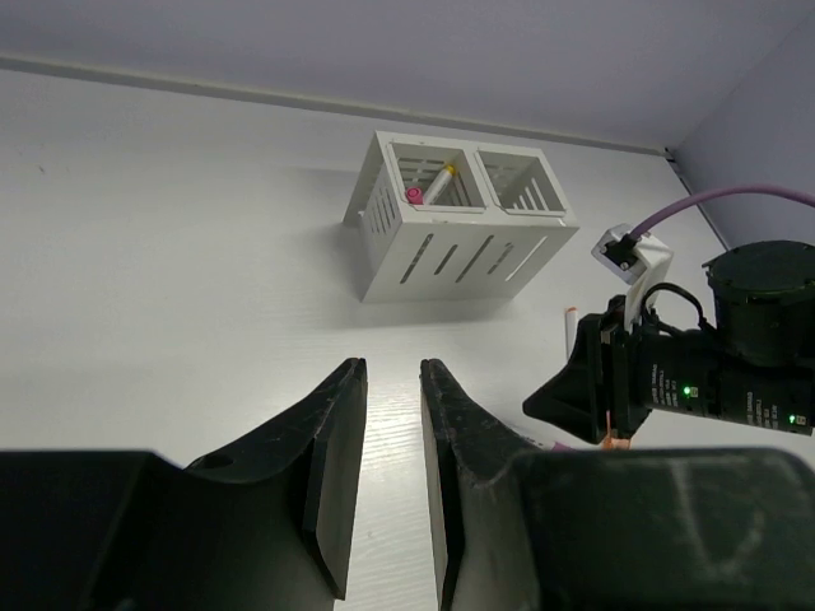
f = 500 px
<question>Need the white two-compartment container's length.</question>
<answer>23.8 cm.</answer>
<question>Can you estimate how wide the white two-compartment container actually is?</question>
<answer>16.1 cm.</answer>
<question>What's the distance to the white two-compartment container from the camera position?</question>
<answer>44.2 cm.</answer>
